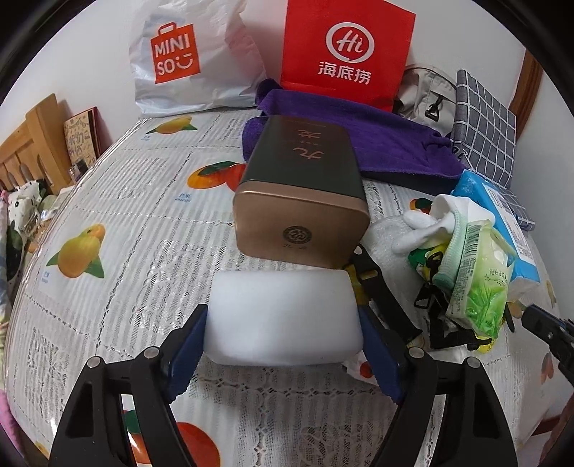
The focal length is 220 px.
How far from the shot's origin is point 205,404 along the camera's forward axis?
100mm

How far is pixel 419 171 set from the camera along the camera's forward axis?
207 mm

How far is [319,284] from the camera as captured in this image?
0.118 metres

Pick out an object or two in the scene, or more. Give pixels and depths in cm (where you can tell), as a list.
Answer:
- white foam block (283, 316): 10.5 cm
- red paper bag (344, 54)
- white Miniso bag (187, 61)
- purple towel (359, 140): 29.3 cm

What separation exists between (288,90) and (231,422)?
44.5cm

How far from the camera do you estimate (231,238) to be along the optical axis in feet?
0.560

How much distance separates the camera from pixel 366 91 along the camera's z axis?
1.031 ft

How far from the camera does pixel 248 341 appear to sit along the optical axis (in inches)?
3.85

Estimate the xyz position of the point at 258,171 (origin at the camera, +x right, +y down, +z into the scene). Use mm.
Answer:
(-15, -46, 124)

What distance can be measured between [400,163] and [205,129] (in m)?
0.268

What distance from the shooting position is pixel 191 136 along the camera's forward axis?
0.856ft

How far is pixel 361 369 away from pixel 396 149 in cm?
33.2

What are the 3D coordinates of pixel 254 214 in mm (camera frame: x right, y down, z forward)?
(-17, -20, 127)

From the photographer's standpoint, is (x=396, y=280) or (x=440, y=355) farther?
(x=396, y=280)

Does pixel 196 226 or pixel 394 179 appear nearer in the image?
pixel 196 226

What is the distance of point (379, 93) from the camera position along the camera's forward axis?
0.311 metres

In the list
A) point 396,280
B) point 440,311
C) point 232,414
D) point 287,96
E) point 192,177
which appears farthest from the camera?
point 287,96

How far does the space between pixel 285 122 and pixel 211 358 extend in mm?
185
